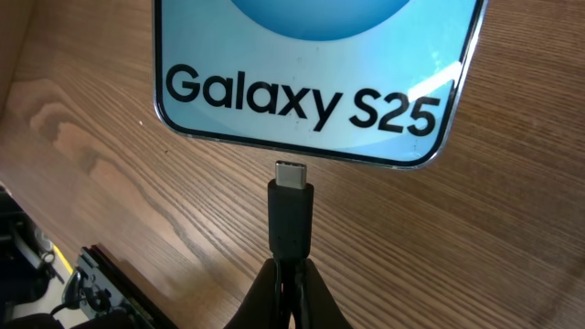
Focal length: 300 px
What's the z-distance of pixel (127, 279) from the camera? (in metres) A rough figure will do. 0.41 metres
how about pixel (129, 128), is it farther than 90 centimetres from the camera no
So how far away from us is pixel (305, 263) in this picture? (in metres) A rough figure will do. 0.09 metres
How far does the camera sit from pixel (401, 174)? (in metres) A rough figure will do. 0.27 metres
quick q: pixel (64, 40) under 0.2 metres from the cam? no
